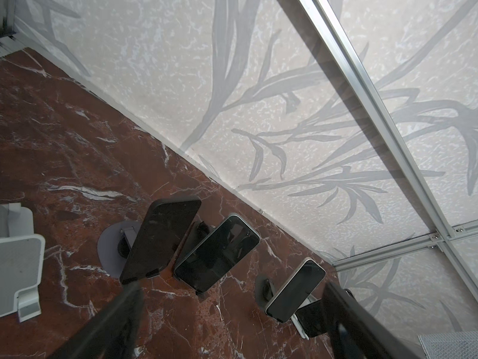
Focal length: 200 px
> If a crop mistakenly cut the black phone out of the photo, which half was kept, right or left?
right
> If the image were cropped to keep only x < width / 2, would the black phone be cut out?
no
